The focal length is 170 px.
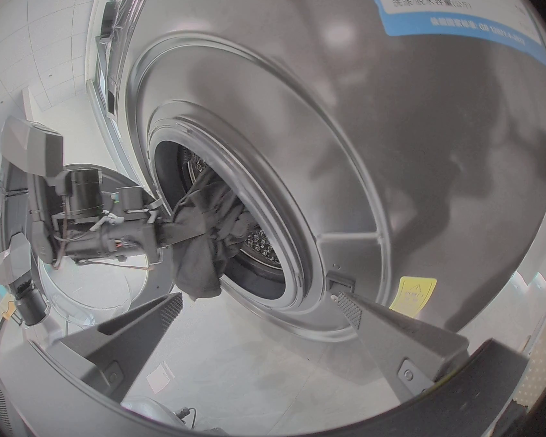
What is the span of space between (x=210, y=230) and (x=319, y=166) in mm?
184

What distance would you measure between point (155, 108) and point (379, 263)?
0.24 metres

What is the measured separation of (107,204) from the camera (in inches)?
6.25

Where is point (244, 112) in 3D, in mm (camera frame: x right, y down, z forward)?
(-14, -56, 78)

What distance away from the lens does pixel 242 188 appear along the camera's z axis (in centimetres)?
11.5

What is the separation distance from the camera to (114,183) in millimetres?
254

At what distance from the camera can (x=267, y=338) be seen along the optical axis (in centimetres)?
49.1

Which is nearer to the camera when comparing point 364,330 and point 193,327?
point 364,330

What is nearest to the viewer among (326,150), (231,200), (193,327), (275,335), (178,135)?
(326,150)

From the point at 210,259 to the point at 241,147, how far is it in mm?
181

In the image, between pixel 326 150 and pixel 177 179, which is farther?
pixel 177 179

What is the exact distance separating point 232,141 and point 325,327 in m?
0.22

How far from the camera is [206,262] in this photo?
22.8 cm

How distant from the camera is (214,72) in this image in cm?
6.9

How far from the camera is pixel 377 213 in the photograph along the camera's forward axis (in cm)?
6.4

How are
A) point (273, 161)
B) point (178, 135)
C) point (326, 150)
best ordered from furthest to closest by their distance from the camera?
point (178, 135), point (273, 161), point (326, 150)

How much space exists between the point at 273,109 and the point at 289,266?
115 mm

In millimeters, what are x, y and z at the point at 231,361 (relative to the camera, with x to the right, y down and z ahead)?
(-125, 471, 439)

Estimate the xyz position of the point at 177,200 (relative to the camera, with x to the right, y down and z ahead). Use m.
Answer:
(-0.200, -0.037, 0.319)

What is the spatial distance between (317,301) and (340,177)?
0.434 ft

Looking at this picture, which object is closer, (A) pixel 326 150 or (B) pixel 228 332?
(A) pixel 326 150

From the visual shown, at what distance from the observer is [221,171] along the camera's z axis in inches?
4.57

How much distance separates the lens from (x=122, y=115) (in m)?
0.19
